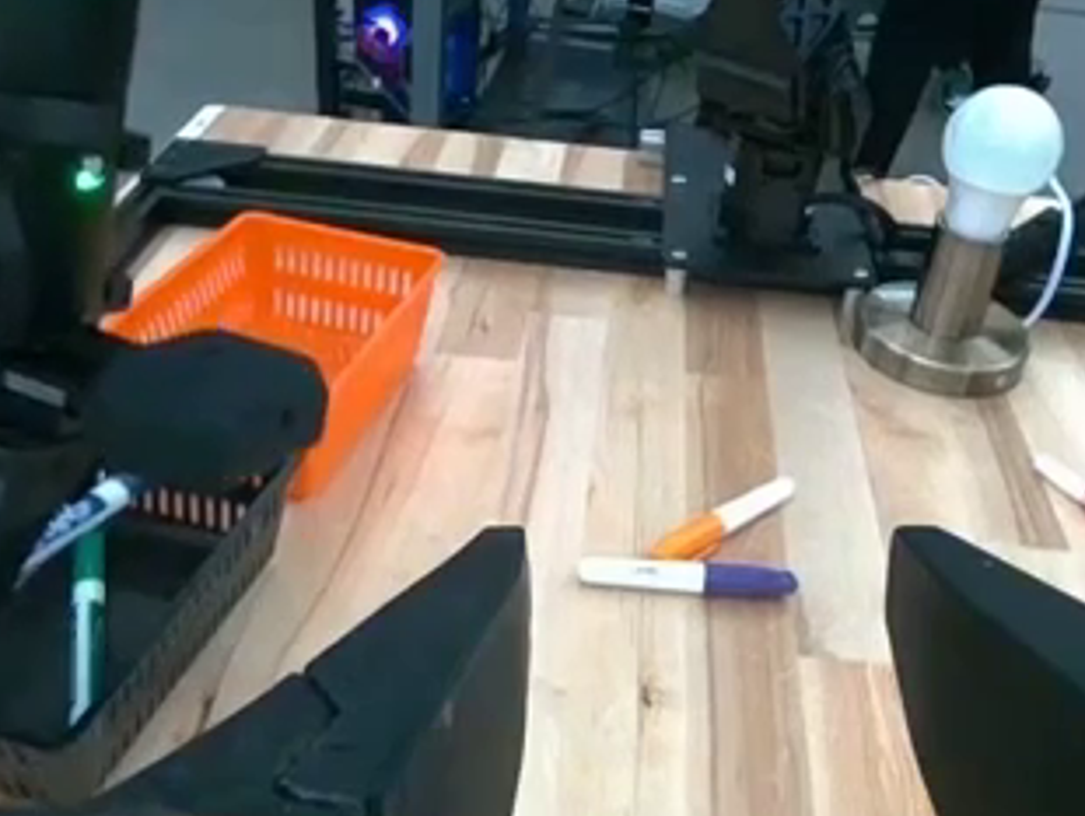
**Tell me if the round white bulb near <1002, 134> would slide into a 130 millimeters opening without touching the sides.
[A] Yes
[B] No**
A

**How far is the green marker near <85, 646> from where the picture was taken?
[A] 841 millimeters
[B] 1785 millimeters
[C] 396 millimeters
[D] 3787 millimeters**
C

**Could you estimate how far the round white bulb near <1002, 134> is from the camera?
[A] 996 millimeters
[B] 553 millimeters**
B

**How long is the round white bulb near <1002, 134>?
[A] 43 millimeters
[B] 25 millimeters
[C] 75 millimeters
[D] 14 millimeters**
C

